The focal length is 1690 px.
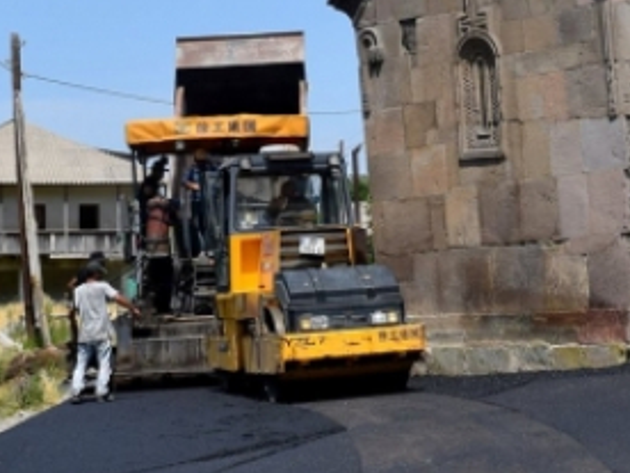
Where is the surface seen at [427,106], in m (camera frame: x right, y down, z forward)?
(1.53, -1.76, 22.76)

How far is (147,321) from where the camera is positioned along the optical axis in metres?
22.2

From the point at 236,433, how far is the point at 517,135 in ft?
22.6

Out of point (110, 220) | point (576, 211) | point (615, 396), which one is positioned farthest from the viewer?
point (110, 220)

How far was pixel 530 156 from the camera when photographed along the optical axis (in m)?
21.3

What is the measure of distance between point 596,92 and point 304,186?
3834 millimetres

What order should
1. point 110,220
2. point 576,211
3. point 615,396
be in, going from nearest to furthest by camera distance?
point 615,396 → point 576,211 → point 110,220

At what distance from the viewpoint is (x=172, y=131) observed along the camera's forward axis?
22.9 meters

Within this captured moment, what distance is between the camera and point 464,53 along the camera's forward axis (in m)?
22.2

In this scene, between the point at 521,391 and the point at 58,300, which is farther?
the point at 58,300

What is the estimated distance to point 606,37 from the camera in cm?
2032

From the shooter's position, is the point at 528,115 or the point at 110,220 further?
the point at 110,220

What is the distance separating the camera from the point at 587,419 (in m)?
15.0

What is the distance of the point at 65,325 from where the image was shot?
40232 mm

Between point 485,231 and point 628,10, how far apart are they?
11.4ft

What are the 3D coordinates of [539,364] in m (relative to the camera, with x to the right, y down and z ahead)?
(2.76, 1.57, 20.78)

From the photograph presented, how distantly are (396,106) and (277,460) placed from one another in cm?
998

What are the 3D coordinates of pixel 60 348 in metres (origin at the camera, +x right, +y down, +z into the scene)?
(-4.41, 1.93, 30.04)

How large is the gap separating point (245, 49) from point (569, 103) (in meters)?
6.67

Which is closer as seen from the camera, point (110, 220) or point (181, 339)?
point (181, 339)

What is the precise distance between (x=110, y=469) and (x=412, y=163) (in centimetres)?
958

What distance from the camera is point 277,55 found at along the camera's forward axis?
25757 millimetres

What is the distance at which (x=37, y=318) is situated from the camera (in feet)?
119
